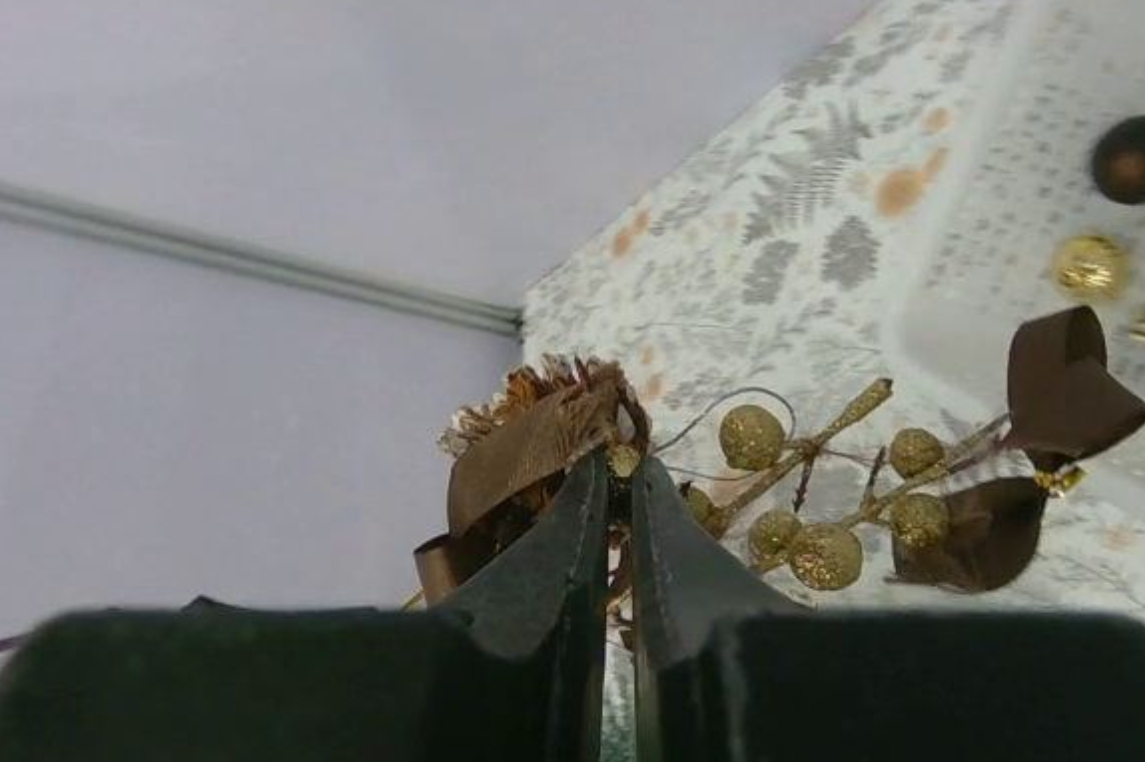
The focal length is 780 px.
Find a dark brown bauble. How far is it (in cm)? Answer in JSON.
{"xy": [1144, 152], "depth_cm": 40.3}
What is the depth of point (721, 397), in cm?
71.9
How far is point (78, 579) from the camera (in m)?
0.780
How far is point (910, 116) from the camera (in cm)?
59.7
